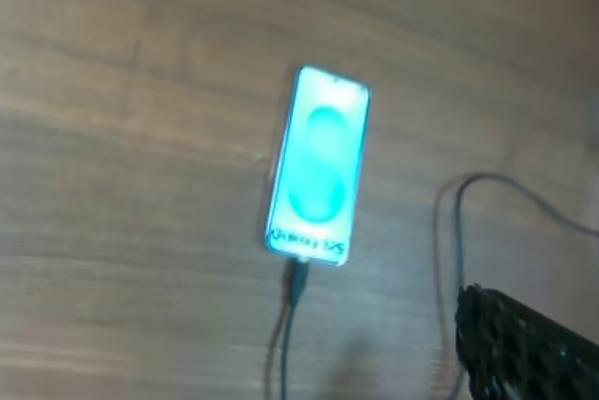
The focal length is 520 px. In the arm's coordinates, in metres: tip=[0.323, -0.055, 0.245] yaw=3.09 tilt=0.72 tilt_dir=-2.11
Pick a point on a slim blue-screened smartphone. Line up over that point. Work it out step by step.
Slim blue-screened smartphone: at (309, 228)
Spot straight below the gripper: (71, 240)
Gap right in the image ~ 0.175 m
Gap up in the image ~ 0.008 m
Image right, in the arm's axes = (cos(yaw), sin(yaw)) = (cos(3.09), sin(3.09)) = (-0.999, 0.052)
Image up, in the arm's axes = (-sin(yaw), cos(yaw)) = (-0.052, -0.999)
Move = gap right * image right + gap up * image up = 0.175 * (-0.999, 0.052) + 0.008 * (-0.052, -0.999) = (-0.175, 0.001) m
New position = tip + move = (0.323, -0.055) + (-0.175, 0.001) = (0.148, -0.054) m
Length of the move = sqrt((-0.175)**2 + 0.001**2) = 0.175 m
Lined up before the move (within 0.02 m)? 0.175 >= 0.02, so no
